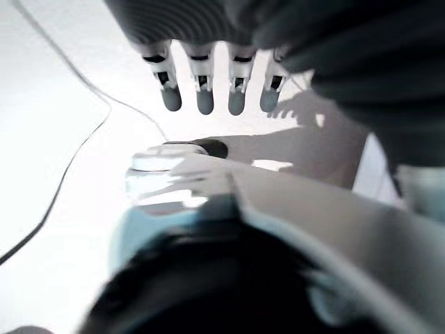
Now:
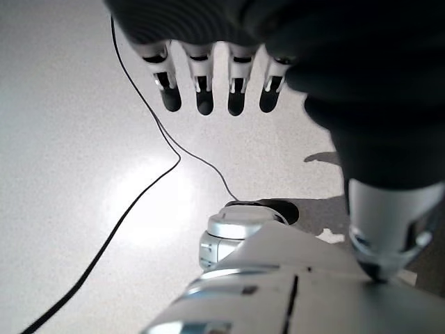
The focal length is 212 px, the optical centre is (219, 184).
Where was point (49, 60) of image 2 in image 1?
out of view
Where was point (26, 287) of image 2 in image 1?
out of view
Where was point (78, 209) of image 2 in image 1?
out of view
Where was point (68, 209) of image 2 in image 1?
out of view
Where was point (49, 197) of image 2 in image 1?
out of view
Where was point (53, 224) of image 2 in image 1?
out of view
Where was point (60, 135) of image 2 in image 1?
out of view
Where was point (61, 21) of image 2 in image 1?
out of view
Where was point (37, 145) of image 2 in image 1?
out of view
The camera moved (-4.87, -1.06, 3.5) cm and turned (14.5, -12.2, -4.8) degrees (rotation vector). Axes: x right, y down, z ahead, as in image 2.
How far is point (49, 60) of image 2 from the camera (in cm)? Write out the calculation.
Same point in image 1: out of view, so can't triangulate
Depth by eye ~ 69.3 cm
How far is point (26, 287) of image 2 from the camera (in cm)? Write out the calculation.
Same point in image 1: out of view, so can't triangulate
Depth by eye ~ 58.7 cm
